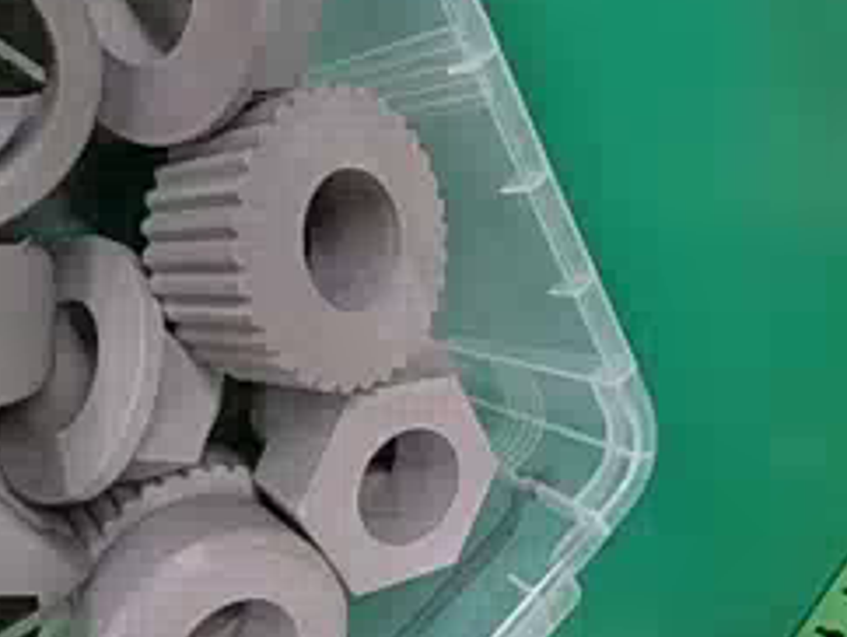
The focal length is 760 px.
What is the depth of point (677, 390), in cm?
56.4
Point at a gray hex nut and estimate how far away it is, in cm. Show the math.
Position in the image: (393, 537)
Edges: (269, 495), (492, 476)
Span in pixels = sqrt((492 - 269)**2 + (495 - 476)**2) = 224 px
Actual span ~ 9.8 cm
Distance from the camera = focal length * actual span / span in pixels = 760 * 9.8 / 224 = 33.3 cm
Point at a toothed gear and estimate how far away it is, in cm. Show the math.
Position in the image: (295, 260)
Edges: (295, 92), (295, 383)
Span in pixels = 383 - 92 = 291 px
Actual span ~ 9.3 cm
Distance from the camera = focal length * actual span / span in pixels = 760 * 9.3 / 291 = 24.3 cm
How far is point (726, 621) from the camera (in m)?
0.644
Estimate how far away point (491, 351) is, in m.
0.376
